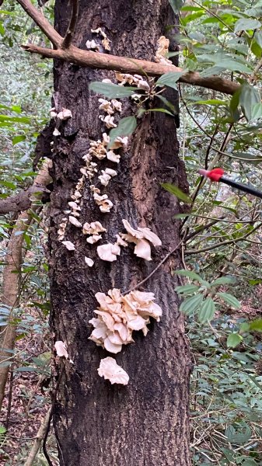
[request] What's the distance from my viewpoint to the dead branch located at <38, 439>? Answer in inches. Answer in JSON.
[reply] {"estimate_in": 87.0}
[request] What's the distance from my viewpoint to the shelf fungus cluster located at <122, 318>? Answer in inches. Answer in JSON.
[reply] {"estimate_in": 61.0}
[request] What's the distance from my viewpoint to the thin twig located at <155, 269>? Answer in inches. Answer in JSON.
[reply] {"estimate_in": 64.3}
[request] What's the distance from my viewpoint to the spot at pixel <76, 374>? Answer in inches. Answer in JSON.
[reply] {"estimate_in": 63.1}
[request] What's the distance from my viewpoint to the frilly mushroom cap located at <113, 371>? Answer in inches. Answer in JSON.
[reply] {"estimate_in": 60.4}
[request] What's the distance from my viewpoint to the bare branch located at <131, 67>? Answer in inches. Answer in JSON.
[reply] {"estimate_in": 56.3}
